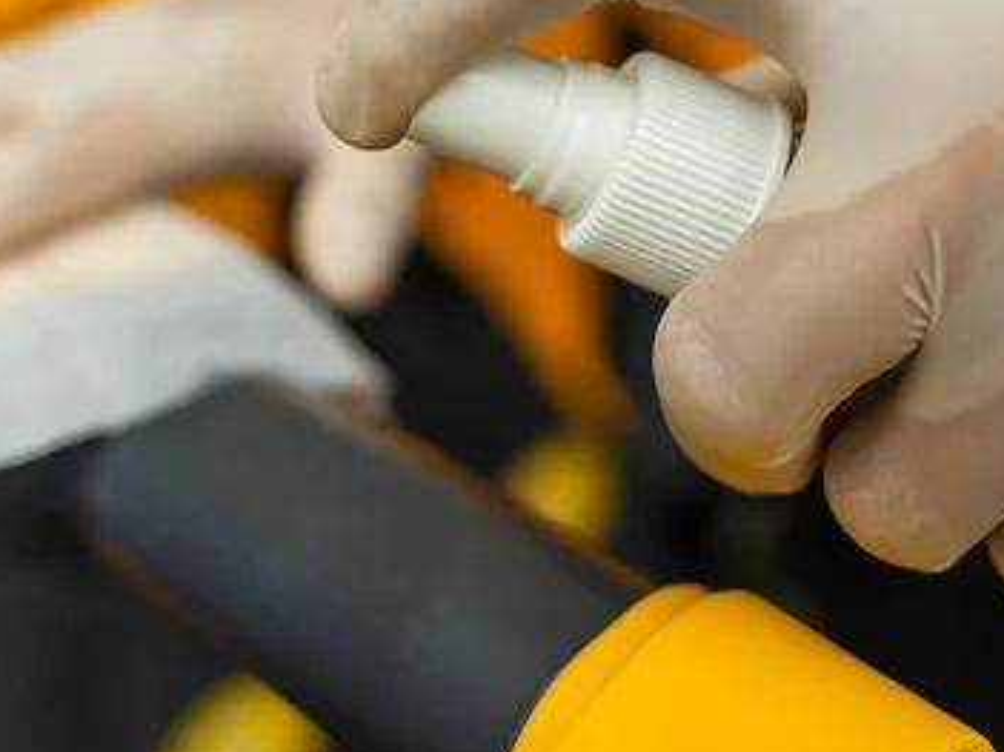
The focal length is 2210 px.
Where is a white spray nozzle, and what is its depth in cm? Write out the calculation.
Location: (619, 155)
Edge pixels: (427, 104), (770, 195)
Span in pixels = √((770 - 427)² + (195 - 104)²) = 355 px
Actual span ≈ 3.5 cm
Depth = focal length × actual span / span in pixels = 2210 × 3.5 / 355 = 21.8 cm
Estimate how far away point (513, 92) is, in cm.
21.9
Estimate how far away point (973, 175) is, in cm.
20.9
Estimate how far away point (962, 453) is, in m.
0.219
